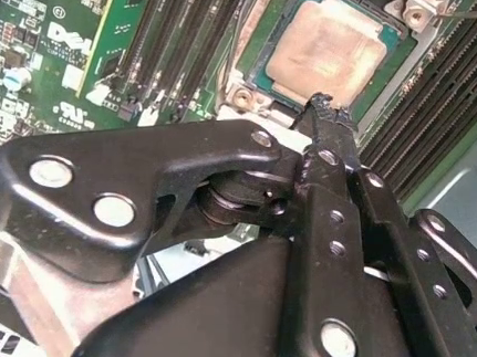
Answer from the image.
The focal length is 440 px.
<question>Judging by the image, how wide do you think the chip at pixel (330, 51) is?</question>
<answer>4.2 cm</answer>
